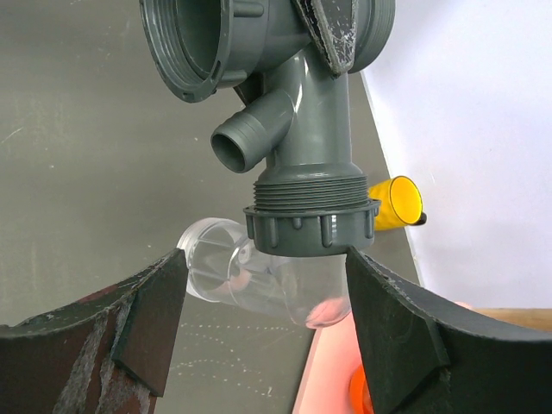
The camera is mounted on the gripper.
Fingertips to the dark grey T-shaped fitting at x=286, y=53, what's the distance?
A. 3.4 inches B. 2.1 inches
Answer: A.
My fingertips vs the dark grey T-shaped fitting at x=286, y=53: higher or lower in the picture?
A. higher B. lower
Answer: B.
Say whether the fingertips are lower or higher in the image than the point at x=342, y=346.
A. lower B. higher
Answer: B.
